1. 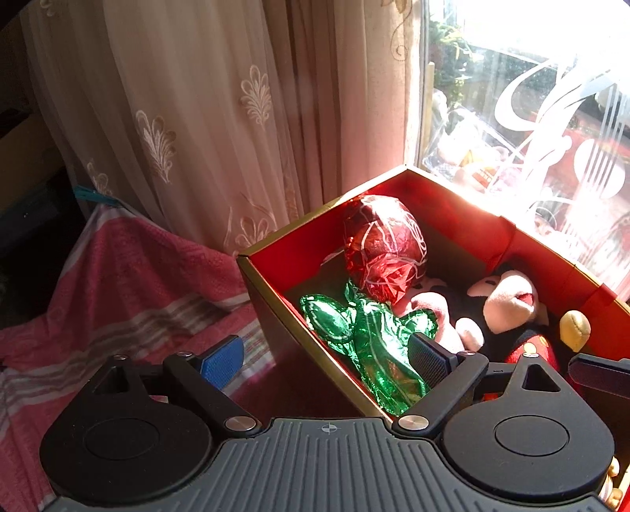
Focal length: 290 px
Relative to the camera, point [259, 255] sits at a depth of 0.276 metres.
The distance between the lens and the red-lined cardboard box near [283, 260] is 0.301 metres.
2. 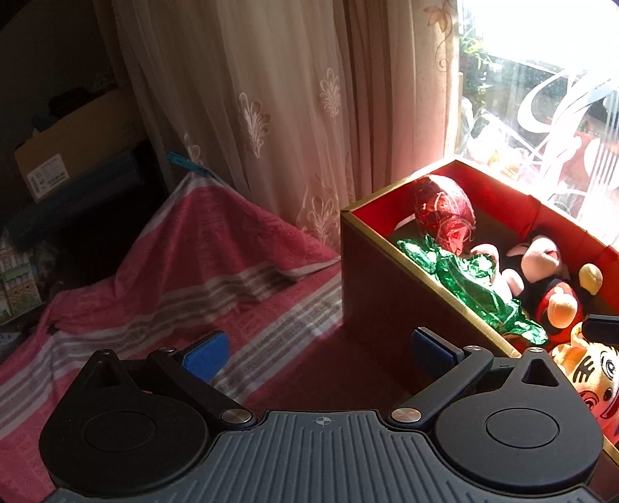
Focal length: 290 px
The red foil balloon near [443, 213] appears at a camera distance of 0.328 metres.
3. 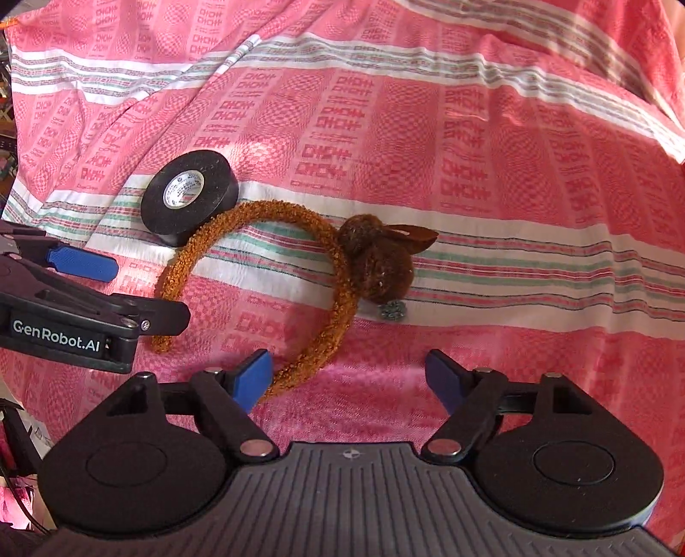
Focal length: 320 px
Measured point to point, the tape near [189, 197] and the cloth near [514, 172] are 0.251 metres apart.
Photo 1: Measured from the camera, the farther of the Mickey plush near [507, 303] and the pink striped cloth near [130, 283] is the pink striped cloth.
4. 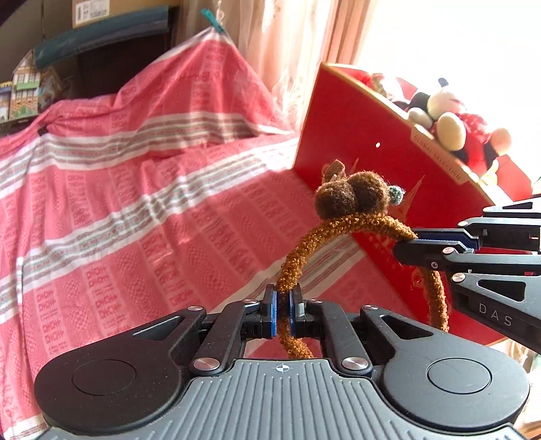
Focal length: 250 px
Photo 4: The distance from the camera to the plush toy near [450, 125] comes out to 0.222 metres.
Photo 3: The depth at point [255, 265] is 0.203 metres.
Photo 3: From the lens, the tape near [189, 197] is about 0.210 metres away.
